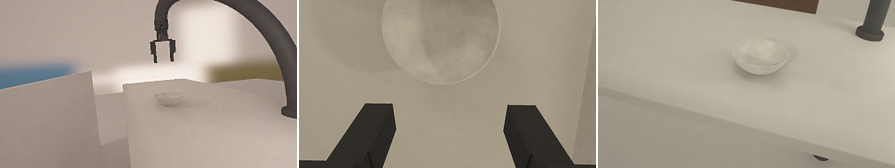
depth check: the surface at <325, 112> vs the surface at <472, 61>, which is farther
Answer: surface at <325, 112>
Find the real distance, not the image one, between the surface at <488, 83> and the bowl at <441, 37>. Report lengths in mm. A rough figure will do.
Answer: 108
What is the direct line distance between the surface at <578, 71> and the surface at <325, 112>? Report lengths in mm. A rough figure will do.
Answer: 434
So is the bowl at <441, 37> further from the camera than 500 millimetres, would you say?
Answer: no
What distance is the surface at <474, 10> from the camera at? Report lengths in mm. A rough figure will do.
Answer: 265
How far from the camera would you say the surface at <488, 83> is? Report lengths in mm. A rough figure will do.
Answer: 330
